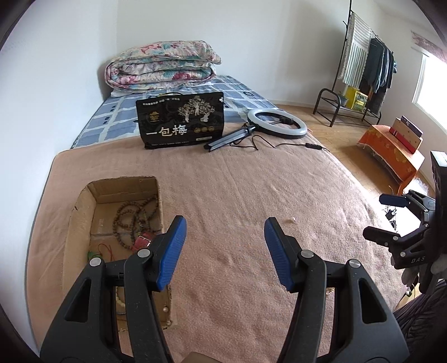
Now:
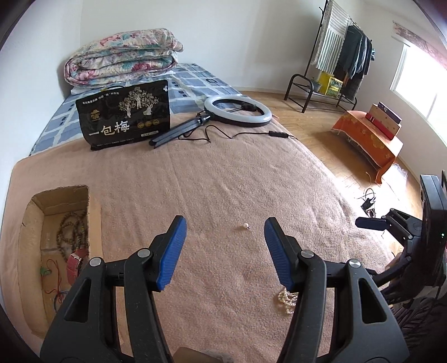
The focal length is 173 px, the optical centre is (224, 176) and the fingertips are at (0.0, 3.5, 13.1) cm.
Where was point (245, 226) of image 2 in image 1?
[292, 220]
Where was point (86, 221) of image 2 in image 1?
[151, 209]
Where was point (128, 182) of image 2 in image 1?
[188, 179]
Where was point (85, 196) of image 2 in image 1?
[151, 187]
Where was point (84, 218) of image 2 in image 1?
[145, 207]
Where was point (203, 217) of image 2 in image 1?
[258, 211]
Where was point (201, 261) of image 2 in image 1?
[258, 247]
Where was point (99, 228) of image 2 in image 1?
[162, 217]
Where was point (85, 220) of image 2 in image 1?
[148, 208]
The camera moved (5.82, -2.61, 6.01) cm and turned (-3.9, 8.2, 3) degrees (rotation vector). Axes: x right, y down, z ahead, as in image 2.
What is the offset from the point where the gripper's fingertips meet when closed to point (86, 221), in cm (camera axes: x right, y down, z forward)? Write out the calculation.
In image 1: (151, 209)
Lens distortion: too large to triangulate
Depth by eye ≈ 22.0 cm
Right of the camera ≈ -23.7 cm
Down from the camera ≈ 7.8 cm
From the fingertips = (right, down, depth) - fingertips = (-23.7, 7.8, 22.0) - (0.0, 3.5, 13.1) = (-23.7, 4.3, 8.9) cm
Between the fingers? no
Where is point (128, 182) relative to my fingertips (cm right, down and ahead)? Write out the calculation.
In image 1: (188, 179)
Lens distortion: too large to triangulate
Depth by eye ≈ 31.4 cm
Right of the camera ≈ -19.4 cm
Down from the camera ≈ 1.3 cm
From the fingertips = (right, down, depth) - fingertips = (-19.4, 1.3, 31.4) - (0.0, 3.5, 13.1) = (-19.4, -2.2, 18.3) cm
Between the fingers? no
